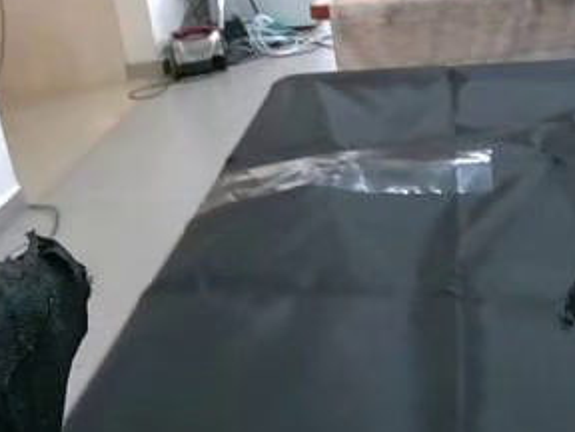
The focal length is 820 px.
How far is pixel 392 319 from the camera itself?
346 mm

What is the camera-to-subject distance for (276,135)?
56.8 centimetres

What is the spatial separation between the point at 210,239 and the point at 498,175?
0.17m

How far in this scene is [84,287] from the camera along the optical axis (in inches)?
4.06

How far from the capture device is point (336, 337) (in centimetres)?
33.8

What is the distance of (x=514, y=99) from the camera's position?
0.58 meters

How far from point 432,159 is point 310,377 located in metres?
0.22

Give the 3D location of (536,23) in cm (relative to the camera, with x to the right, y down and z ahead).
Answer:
(29.2, -22.6, 94.6)

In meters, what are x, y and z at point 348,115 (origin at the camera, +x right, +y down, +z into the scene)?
(0.045, -0.073, 0.592)

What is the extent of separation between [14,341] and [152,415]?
0.772 feet

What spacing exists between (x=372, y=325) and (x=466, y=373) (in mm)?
49

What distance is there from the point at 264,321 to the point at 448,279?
8.5cm

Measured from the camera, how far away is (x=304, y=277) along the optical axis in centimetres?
38.4

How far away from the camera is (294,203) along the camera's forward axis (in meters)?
0.46

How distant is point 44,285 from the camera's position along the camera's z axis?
0.09 m

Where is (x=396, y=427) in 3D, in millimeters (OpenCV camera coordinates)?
(38, 73, 287)

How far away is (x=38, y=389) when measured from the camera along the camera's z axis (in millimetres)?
86
